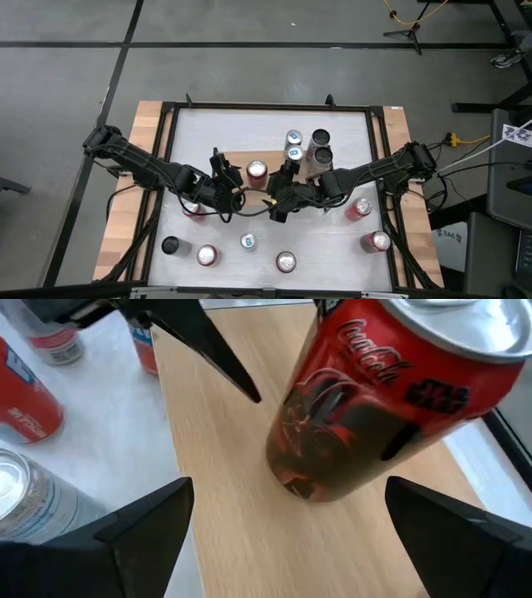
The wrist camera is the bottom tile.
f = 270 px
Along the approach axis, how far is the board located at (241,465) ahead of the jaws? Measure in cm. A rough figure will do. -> The board located at (241,465) is 6 cm ahead.
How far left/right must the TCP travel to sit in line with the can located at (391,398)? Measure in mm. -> About 31 mm to the right, I think.
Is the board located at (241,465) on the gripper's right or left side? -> Left, as far as I can tell.
